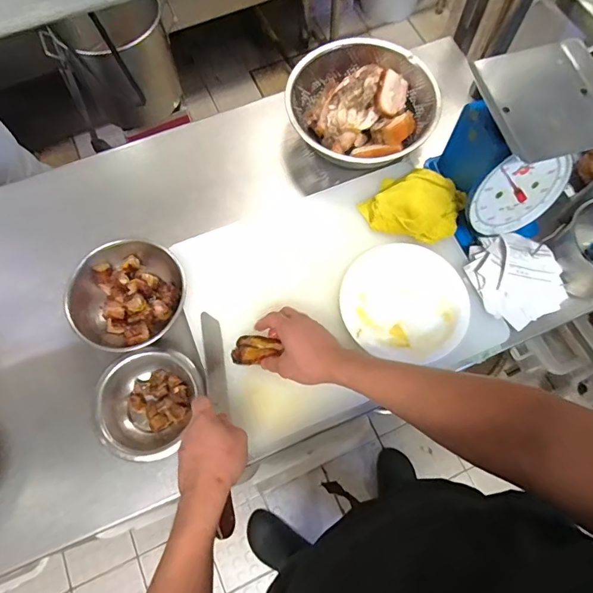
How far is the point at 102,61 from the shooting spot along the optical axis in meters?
1.237

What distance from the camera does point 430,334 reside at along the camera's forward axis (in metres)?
0.652

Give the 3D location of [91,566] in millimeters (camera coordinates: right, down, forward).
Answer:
(-610, 803, 1310)

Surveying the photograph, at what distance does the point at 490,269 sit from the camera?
0.661 meters

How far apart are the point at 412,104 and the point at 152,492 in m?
0.761

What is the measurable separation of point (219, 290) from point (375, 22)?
1862 mm

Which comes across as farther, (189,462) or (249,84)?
(249,84)

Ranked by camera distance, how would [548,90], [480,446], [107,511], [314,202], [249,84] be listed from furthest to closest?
[249,84] > [314,202] > [107,511] > [548,90] > [480,446]

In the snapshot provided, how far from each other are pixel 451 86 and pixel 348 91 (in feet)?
0.842

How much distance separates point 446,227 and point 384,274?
0.129m

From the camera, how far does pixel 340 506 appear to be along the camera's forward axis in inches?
52.26

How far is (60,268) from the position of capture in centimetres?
72.9

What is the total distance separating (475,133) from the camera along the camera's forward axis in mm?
638

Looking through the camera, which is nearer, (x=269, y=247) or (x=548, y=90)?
(x=548, y=90)

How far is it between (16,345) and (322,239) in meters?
0.506

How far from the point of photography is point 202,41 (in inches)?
74.84

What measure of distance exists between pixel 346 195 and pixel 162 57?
36.36 inches

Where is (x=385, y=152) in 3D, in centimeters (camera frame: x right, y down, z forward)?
(15.0, -24.2, 74.1)

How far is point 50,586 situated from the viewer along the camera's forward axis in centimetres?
126.8

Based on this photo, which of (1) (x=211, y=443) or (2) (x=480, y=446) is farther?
(1) (x=211, y=443)

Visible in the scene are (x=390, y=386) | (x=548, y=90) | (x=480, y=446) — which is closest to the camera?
(x=480, y=446)

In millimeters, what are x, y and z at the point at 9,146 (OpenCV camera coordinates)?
(-665, -346, 1018)

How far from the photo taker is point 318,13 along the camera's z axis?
6.191ft
